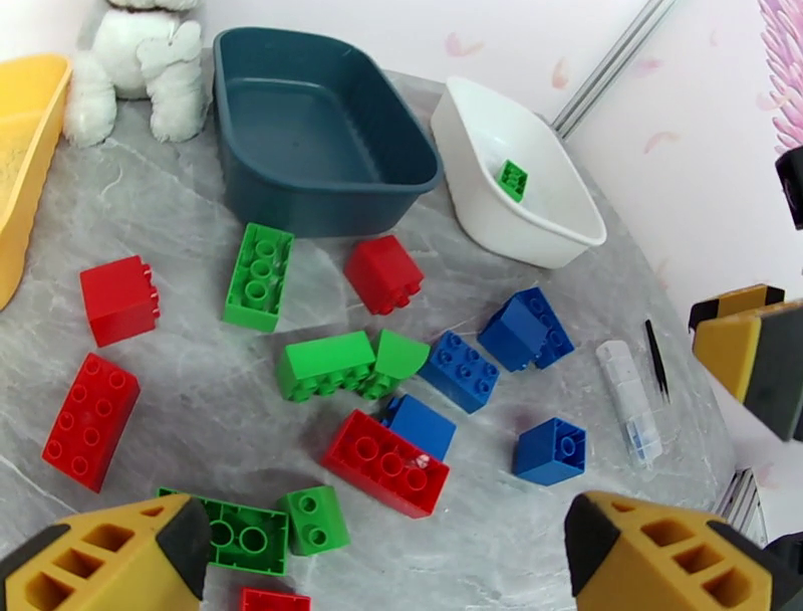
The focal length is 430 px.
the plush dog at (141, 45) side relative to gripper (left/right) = left
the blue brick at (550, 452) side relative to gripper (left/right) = right
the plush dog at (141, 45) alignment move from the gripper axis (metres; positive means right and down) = [-0.18, -0.16]
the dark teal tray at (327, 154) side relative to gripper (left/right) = left
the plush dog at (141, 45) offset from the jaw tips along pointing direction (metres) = 0.22
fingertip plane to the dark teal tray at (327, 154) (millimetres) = 321
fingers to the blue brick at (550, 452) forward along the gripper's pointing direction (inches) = 4
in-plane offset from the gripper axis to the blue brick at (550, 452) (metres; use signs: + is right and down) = [0.10, 0.10]
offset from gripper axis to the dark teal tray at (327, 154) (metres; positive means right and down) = [-0.06, -0.05]
